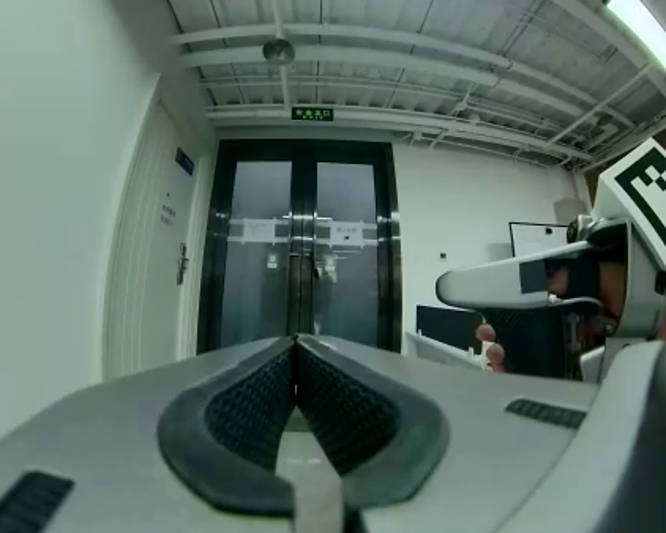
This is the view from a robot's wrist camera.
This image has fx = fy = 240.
### Next: pixel (239, 60) or pixel (79, 227), which is closer to the camera?
[A] pixel (239, 60)
[B] pixel (79, 227)
[B]

### quick q: pixel (327, 276) farther from cam than pixel (281, 109)?
[A] Yes
[B] No
[A]

### Under 6m from the camera, pixel (341, 298)?
[A] No
[B] Yes
[B]

### depth from camera for pixel (355, 155)
[A] 1.41m
[B] 2.41m
[B]

### Estimate how far pixel (283, 257) lies from pixel (79, 227) in the physical scene.
[A] 1.70m
[B] 0.41m
[C] 1.06m
[D] 0.66m
[A]

### Could you estimate how far pixel (283, 257) is from the camera?
[A] 2.25m
[B] 0.85m
[C] 1.38m
[A]

### Tell me how far it is between pixel (239, 60) and pixel (281, 109).
[A] 1.48m
[B] 0.60m
[C] 0.94m
[D] 2.33m
[B]

